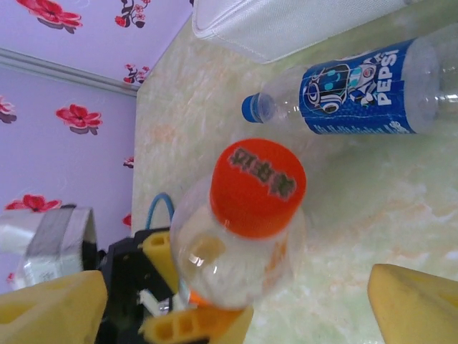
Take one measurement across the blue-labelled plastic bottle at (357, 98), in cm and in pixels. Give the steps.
Physical span: about 5.5 cm
Edges: (347, 57), (367, 133)
Span in pixels = sqrt((367 - 347)^2 + (133 - 57)^2) = 79 px
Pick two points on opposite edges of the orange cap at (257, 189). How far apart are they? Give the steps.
Physical span: about 2.9 cm
Edges: (213, 174), (299, 203)
Span in pixels = sqrt((299 - 213)^2 + (203 - 174)^2) = 91 px
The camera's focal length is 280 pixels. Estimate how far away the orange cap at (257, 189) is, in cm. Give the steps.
Distance from the camera = focal length * physical span / span in pixels = 280 * 2.9 / 91 = 8.9 cm
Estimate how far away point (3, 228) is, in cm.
14.3
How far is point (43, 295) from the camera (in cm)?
7.3
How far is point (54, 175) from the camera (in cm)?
72.9
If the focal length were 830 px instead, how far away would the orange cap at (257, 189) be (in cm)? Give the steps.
Distance from the camera = focal length * physical span / span in pixels = 830 * 2.9 / 91 = 26.5 cm
